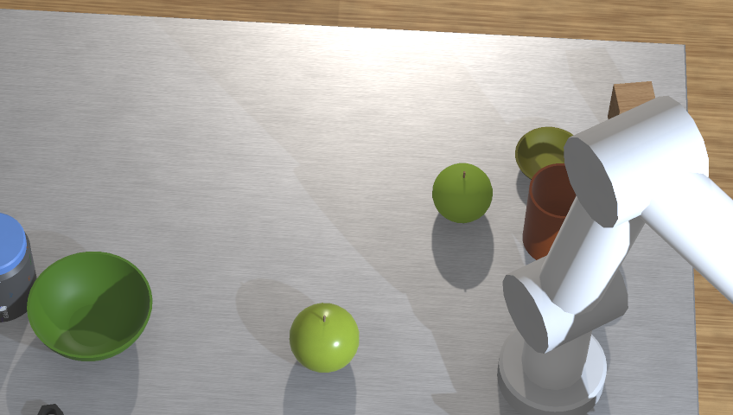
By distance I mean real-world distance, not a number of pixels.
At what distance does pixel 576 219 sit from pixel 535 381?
35.0 cm

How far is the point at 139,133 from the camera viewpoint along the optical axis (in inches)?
103.40

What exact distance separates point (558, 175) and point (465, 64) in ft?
0.82

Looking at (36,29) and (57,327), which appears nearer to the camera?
(57,327)

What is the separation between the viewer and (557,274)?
86.77 inches

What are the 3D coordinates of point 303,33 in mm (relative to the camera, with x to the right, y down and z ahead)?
(-77, -215, 2716)

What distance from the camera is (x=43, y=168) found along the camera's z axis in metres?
2.60

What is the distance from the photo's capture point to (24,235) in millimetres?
2413

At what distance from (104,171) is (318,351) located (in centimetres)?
38.1

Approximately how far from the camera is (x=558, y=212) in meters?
2.57

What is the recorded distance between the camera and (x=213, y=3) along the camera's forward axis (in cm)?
378.4

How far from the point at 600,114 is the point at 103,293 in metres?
0.64

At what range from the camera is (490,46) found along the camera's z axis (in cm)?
271.0

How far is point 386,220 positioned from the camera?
256.3 cm

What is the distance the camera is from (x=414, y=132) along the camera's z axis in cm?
263.5

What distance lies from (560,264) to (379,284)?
1.235 ft

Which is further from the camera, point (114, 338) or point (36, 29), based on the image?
point (36, 29)

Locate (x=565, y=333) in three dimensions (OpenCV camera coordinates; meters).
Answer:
(0.205, 0.129, 2.268)

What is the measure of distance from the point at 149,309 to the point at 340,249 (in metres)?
0.24

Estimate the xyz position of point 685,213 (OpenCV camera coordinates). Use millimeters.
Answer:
(286, 6, 1972)
